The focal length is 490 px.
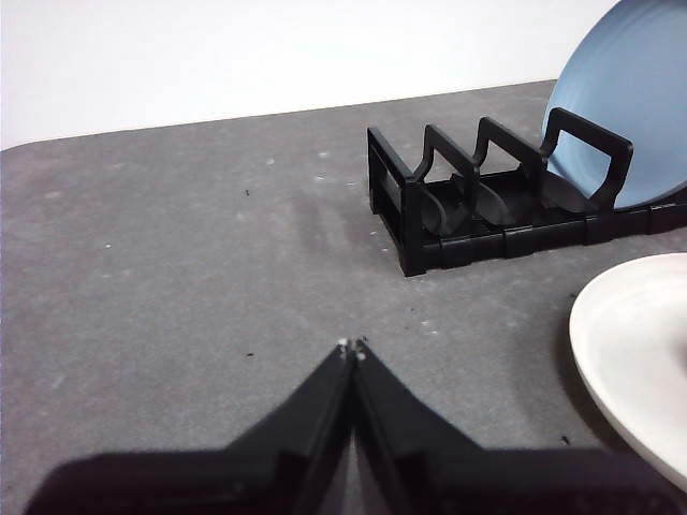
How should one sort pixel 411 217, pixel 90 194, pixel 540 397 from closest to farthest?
pixel 540 397 < pixel 411 217 < pixel 90 194

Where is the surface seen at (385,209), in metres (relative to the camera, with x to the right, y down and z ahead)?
(0.030, -0.043, 0.429)

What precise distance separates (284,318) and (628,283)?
221mm

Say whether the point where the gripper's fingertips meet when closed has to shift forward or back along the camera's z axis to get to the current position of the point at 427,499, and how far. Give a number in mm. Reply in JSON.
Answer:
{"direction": "back", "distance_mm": 78}

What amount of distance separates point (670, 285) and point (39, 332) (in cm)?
41.6

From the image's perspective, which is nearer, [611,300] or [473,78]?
[611,300]

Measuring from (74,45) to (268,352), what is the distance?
57.9cm

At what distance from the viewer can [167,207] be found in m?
0.484

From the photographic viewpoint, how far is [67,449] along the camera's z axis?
25.1cm

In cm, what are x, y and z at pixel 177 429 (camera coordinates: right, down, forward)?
(-9.2, 9.0, 25.8)

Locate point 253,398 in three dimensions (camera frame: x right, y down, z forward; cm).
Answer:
(-5.5, 7.8, 27.2)

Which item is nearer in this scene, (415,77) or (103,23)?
(103,23)

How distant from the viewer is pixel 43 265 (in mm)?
404

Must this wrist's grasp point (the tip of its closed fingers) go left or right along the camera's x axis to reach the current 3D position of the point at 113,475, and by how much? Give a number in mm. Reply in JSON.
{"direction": "left", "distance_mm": 26}

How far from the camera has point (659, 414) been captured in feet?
0.801

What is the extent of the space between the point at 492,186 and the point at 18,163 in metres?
0.579

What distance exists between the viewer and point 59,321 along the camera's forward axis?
1.114 feet

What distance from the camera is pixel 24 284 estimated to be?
0.381m

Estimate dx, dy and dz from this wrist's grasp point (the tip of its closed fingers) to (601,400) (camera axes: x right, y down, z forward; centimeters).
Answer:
(11.6, 3.9, 9.5)

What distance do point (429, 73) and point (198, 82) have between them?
35.1 cm

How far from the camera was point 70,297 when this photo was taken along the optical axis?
0.363 meters

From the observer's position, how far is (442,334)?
1.013 feet

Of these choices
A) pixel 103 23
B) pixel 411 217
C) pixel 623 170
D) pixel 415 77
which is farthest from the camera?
pixel 415 77

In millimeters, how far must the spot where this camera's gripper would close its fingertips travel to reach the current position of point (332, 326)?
189

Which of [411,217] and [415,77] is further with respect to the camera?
[415,77]

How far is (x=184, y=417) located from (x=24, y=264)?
0.808 ft

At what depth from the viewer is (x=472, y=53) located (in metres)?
0.764
